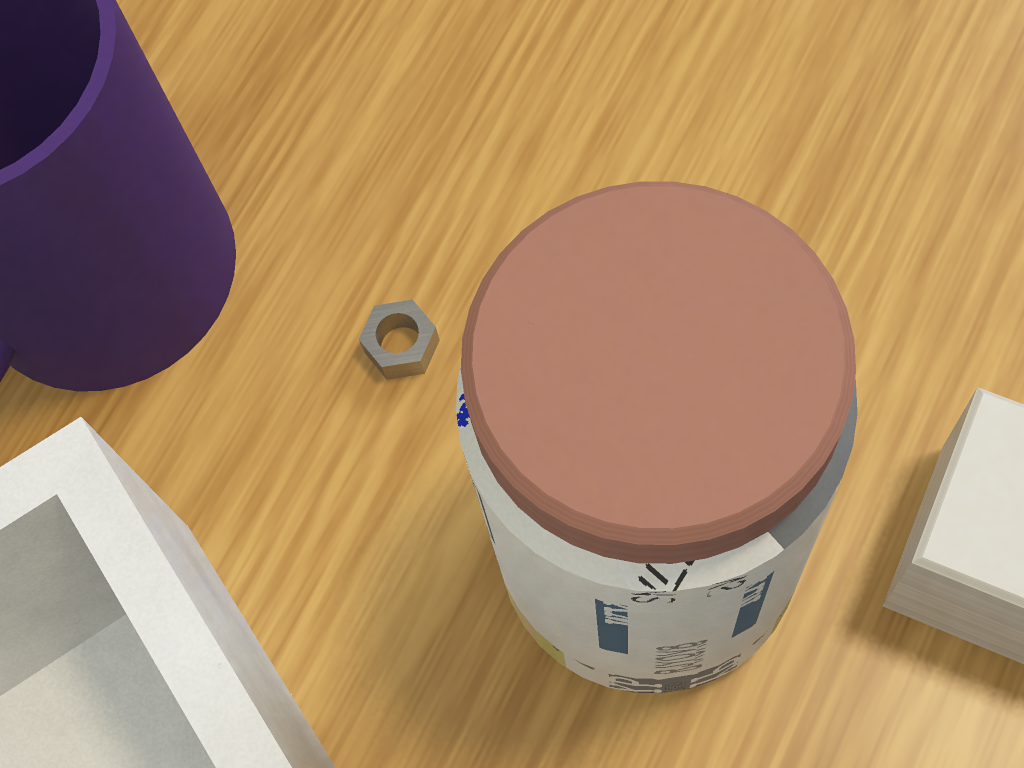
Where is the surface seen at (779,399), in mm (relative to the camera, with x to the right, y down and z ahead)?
(41, 2, 232)

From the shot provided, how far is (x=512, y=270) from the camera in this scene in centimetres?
24.3

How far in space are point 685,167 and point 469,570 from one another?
0.378ft

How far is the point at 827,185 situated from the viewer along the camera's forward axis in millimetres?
376

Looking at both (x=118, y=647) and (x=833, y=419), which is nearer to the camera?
(x=833, y=419)

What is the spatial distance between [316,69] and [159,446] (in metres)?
0.109

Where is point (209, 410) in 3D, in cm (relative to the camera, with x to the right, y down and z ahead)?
(-7.3, 0.6, 36.6)

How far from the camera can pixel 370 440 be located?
0.361 metres

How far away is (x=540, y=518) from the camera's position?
0.774ft

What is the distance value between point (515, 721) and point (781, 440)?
0.130 metres

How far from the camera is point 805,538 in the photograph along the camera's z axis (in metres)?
0.253

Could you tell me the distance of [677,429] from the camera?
0.231 m

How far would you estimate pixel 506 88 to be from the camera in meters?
0.393

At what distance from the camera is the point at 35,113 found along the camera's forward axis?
0.369 m

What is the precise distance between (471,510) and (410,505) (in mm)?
14

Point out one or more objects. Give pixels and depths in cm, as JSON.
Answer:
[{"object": "jar", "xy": [655, 427], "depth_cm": 23.2}]

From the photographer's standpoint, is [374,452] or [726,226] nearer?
[726,226]

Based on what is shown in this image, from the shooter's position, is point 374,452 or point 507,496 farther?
point 374,452
